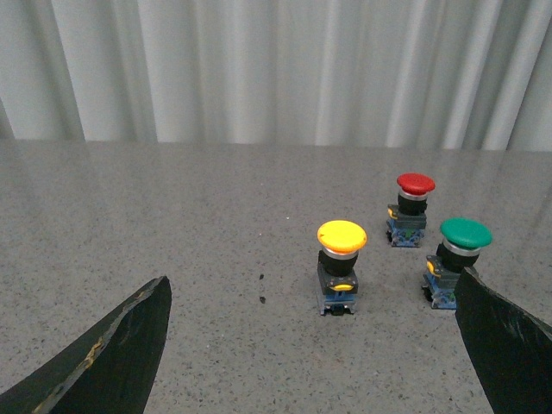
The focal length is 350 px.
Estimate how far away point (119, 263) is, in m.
0.353
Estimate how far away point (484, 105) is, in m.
0.662
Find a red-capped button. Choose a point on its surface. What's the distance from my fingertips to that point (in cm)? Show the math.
Where the fingertips would meet: at (305, 284), depth ≈ 10.2 cm
Red-capped button: at (417, 185), depth ≈ 35.1 cm
Ahead = object depth - fingertip depth = 35.1 - 10.2 = 24.9 cm
Right of the fingertips ≈ 13.6 cm
Down from the fingertips ≈ -4.9 cm
Distance = sqrt(ahead^2 + right^2 + down^2) = sqrt(24.9^2 + 13.6^2 + (-4.9)^2) = 28.8 cm
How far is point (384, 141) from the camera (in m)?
0.689
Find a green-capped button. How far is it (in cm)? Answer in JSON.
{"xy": [467, 233], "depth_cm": 27.3}
